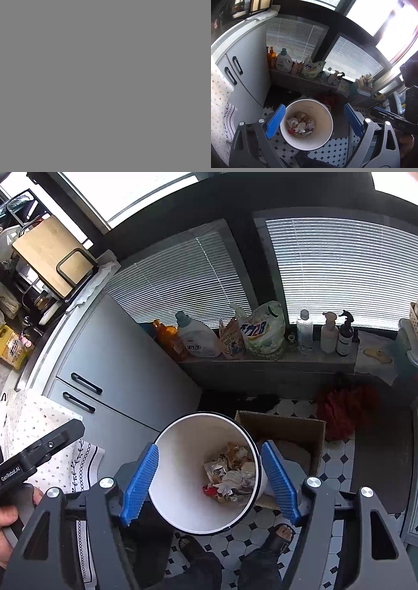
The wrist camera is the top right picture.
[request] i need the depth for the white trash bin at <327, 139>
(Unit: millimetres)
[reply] 283 mm, roughly.
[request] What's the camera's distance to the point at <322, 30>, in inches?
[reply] Its depth is about 19.7 in.
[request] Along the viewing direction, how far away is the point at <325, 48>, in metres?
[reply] Close to 0.629 m.
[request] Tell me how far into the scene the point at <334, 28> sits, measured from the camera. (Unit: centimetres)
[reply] It's 47.3 cm away.
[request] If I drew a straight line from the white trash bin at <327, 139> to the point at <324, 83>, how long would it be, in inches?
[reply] Roughly 24.8 in.
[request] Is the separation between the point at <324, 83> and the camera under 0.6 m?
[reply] No.
